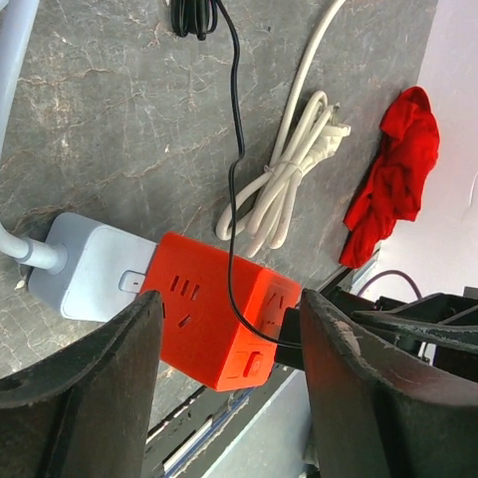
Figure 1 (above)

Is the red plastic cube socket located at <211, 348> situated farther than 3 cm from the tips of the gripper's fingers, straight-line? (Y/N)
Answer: Y
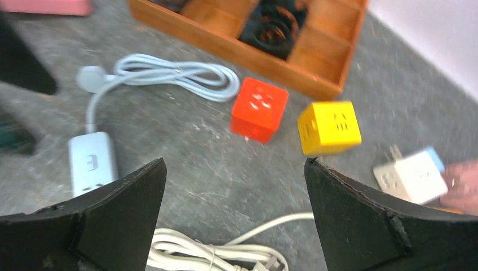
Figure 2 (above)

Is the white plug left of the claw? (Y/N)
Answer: N
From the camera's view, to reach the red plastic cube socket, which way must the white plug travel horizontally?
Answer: left
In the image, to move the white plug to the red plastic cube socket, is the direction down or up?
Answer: up
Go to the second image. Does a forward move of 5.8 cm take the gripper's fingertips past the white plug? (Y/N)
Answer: N
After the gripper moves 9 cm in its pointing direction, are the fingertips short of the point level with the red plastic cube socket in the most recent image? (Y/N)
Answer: Y
